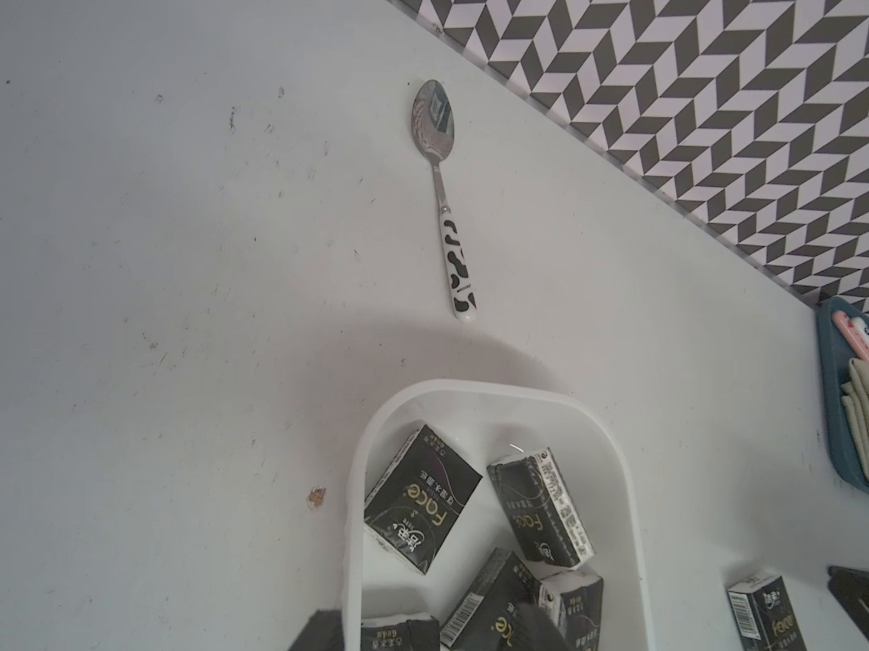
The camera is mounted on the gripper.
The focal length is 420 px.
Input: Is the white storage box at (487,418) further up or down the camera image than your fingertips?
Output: The white storage box at (487,418) is further up in the camera image.
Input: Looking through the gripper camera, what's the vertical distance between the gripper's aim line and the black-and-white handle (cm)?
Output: Around 1.5 centimeters up, I think.
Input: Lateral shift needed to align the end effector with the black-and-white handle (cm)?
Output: 4.6 centimeters right, roughly.
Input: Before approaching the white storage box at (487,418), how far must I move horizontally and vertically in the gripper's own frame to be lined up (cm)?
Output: Move 6.0 centimeters right and 5.9 centimeters down.
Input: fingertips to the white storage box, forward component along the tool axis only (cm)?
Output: Approximately 16.2 centimeters.
